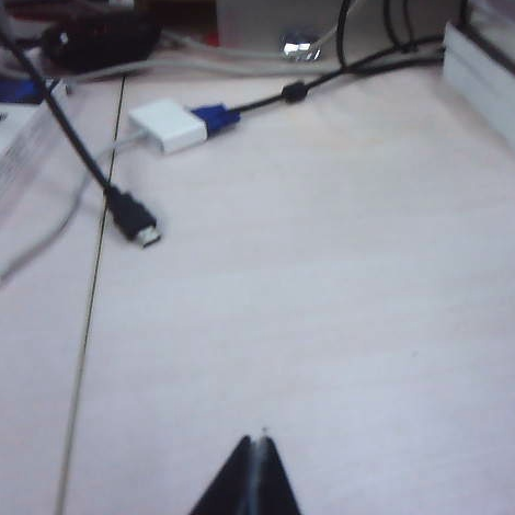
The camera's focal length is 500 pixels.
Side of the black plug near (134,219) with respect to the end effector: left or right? left
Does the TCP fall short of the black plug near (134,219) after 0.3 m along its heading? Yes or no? No.
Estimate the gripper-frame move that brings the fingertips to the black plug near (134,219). 0.100 m left, 0.054 m down and 0.218 m forward.
